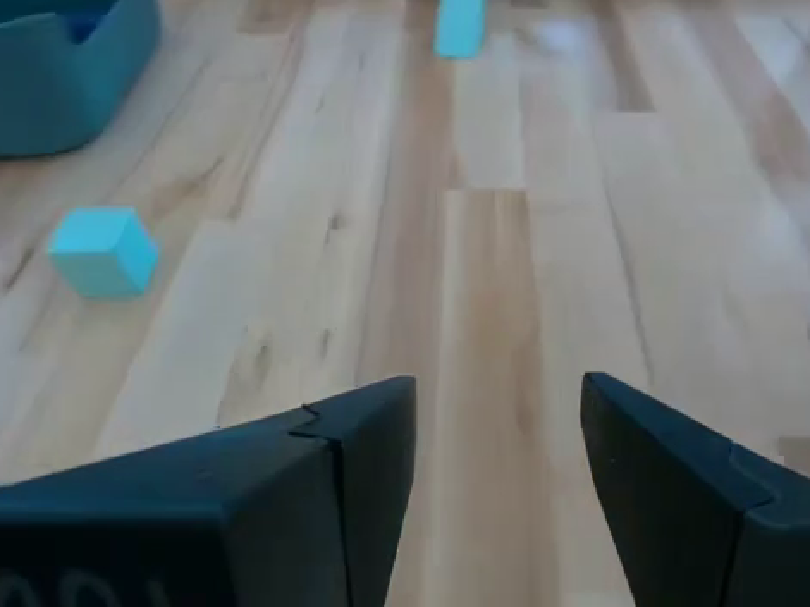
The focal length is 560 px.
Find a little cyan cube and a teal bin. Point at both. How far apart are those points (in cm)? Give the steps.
Little cyan cube: at (102, 251), depth ≈ 24.0 cm
Teal bin: at (18, 59), depth ≈ 28.2 cm
Gap in the image plane ≈ 12.4 cm
Depth gap = 28.2 - 24.0 = 4.2 cm
Straight-line distance = √(gap in the image plane² + depth gap²) = √(12.4² + 4.2²) = 13.1 cm
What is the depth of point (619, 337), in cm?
24.5
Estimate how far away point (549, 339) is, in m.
0.24
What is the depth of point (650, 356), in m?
0.24
